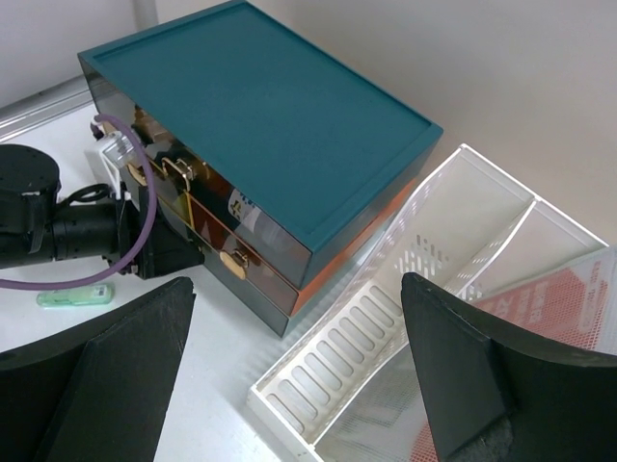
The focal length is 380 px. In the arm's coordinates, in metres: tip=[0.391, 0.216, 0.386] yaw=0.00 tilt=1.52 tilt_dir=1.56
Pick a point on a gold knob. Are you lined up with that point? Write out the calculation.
Gold knob: pixel (236, 262)
Where the gripper would land if lowered straight down: (247, 436)
Offset right in the image ≈ -0.032 m
Offset up in the image ≈ 0.147 m
Image right, in the arm's axes = (cos(yaw), sin(yaw)) = (cos(0.00), sin(0.00)) = (1.000, 0.000)
Image up, in the arm's axes = (-sin(yaw), cos(yaw)) = (0.000, 1.000)
Move = offset right × image right + offset up × image up = -0.032 × (1.000, 0.000) + 0.147 × (0.000, 1.000) = (-0.032, 0.147) m
Goal = tip + move = (0.391, 0.216) + (-0.032, 0.147) = (0.359, 0.363) m
Distance to move = √((-0.032)² + 0.147²) = 0.150 m
Lined up (within 0.02 m)? 0.150 ≥ 0.02, so no
